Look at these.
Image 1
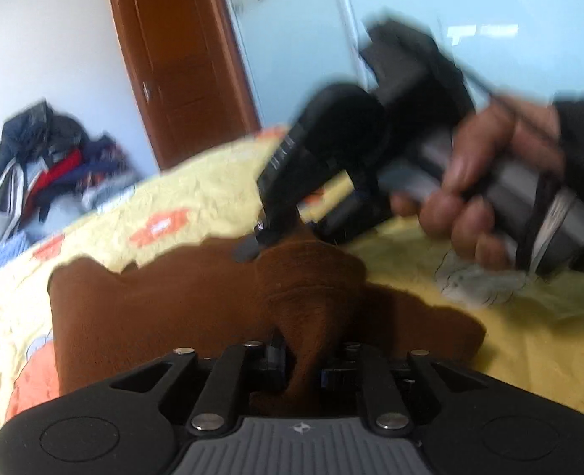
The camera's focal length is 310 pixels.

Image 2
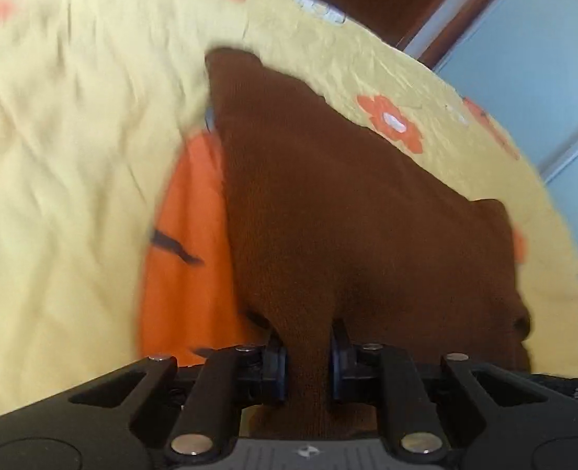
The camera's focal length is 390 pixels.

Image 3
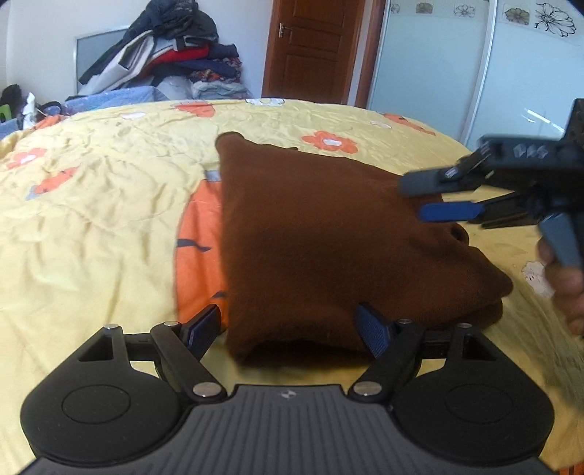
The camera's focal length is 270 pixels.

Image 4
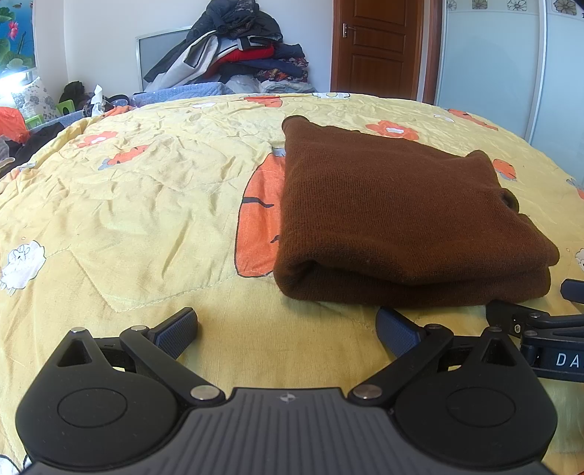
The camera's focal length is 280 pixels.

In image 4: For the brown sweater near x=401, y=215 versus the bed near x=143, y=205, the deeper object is the bed.
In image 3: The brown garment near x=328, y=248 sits 164 mm from the camera.
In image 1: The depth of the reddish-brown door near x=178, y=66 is 2151 mm.
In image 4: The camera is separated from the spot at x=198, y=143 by 357 mm.
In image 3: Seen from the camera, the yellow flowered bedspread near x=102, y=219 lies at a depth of 210 mm.
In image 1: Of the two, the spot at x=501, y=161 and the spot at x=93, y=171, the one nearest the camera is the spot at x=501, y=161.
